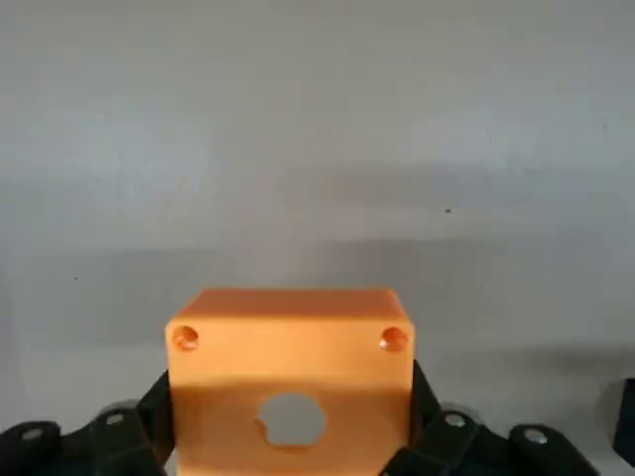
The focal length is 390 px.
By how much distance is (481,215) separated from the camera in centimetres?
31.6

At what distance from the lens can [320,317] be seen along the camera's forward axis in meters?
0.116

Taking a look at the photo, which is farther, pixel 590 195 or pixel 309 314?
pixel 590 195

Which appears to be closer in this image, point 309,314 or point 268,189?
point 309,314

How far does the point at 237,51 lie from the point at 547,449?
0.291 meters

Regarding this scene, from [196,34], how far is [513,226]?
0.947ft

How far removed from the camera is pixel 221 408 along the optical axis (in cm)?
11.9

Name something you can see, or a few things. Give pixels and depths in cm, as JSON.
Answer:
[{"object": "orange button box", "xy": [292, 372], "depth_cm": 11.7}]

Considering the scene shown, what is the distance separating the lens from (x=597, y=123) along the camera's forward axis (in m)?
0.309

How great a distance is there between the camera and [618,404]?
0.359m

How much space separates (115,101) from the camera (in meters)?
0.279

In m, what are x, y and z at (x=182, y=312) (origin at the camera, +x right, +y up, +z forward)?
(-0.043, -0.022, 0.121)

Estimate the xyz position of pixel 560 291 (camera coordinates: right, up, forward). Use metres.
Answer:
(0.211, -0.042, 0.334)

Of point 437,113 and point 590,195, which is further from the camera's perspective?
point 590,195

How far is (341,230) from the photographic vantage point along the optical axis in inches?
12.17

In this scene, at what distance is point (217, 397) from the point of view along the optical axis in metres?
0.119

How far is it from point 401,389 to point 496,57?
0.281 meters

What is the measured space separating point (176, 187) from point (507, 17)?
28.3 cm
